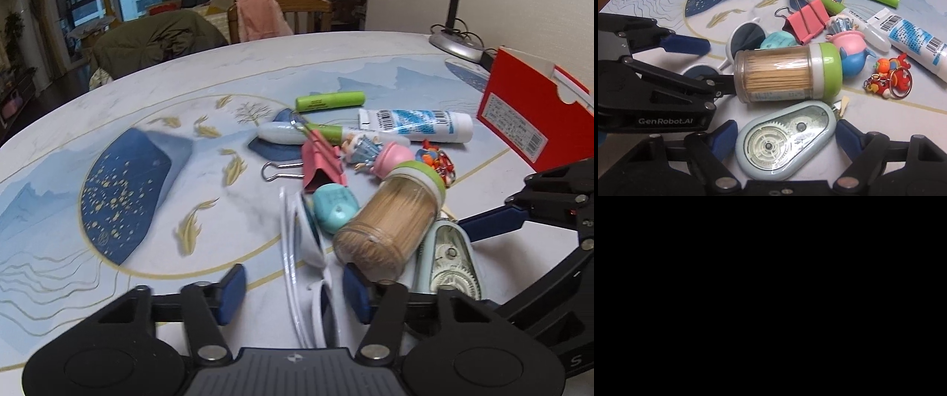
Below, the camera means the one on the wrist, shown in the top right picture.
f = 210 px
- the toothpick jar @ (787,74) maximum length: 8.2 cm
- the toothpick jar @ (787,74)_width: 4.1 cm
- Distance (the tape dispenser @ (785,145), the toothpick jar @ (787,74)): 5.2 cm
